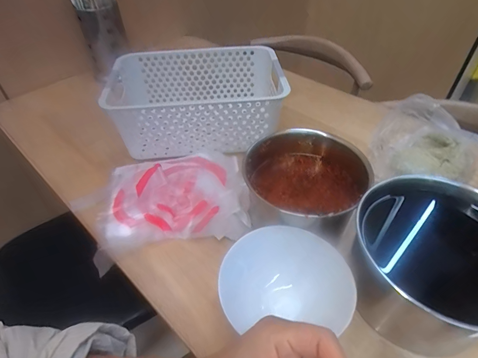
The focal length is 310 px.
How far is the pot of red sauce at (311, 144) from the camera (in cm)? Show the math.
Edges: (242, 173), (373, 173)
True span ≈ 18.6 cm
Span in pixels = 373 − 242 = 131 px
Depth = focal length × true span ÷ span in pixels = 310 × 18.6 ÷ 131 = 44.0 cm
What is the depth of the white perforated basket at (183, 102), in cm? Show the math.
Edges: (98, 103), (291, 90)
True span ≈ 35.9 cm
Span in pixels = √((291 − 98)² + (103 − 90)²) = 193 px
Depth = focal length × true span ÷ span in pixels = 310 × 35.9 ÷ 193 = 57.7 cm
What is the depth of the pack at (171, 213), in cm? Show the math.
Edges: (71, 206), (239, 162)
True span ≈ 26.9 cm
Span in pixels = √((239 − 71)² + (206 − 162)²) = 174 px
Depth = focal length × true span ÷ span in pixels = 310 × 26.9 ÷ 174 = 47.9 cm
